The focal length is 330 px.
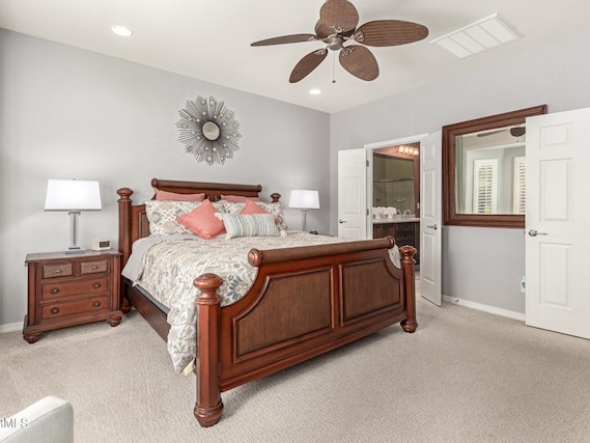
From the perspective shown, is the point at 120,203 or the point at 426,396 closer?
the point at 426,396

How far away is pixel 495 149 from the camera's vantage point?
12.0ft

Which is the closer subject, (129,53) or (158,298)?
(158,298)

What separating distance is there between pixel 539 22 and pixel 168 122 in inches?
146

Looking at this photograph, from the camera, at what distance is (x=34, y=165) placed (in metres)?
3.04

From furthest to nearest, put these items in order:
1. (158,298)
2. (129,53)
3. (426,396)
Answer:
(129,53)
(158,298)
(426,396)

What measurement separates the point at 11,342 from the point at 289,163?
376cm

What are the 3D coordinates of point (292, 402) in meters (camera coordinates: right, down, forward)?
(-0.01, 1.06, 1.93)

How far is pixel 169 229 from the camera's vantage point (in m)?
3.32

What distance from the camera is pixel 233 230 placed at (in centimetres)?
324

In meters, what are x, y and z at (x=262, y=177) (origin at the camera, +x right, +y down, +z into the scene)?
(-0.46, -0.62, 4.67)

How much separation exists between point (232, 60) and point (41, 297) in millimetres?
2869

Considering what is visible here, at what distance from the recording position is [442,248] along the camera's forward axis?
4108mm

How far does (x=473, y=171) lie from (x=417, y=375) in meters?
2.60

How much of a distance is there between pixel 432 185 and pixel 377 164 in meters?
3.12

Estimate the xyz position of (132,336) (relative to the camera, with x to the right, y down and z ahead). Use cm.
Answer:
(-143, 101, 285)

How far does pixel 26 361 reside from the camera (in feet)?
7.71

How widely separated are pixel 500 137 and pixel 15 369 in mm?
4786

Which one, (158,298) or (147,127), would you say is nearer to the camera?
(158,298)

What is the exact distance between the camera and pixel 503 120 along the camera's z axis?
11.5 feet

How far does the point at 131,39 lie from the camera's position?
3059 millimetres

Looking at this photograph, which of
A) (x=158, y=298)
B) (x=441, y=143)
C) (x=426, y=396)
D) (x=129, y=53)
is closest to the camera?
(x=426, y=396)

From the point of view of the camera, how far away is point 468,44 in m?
3.04
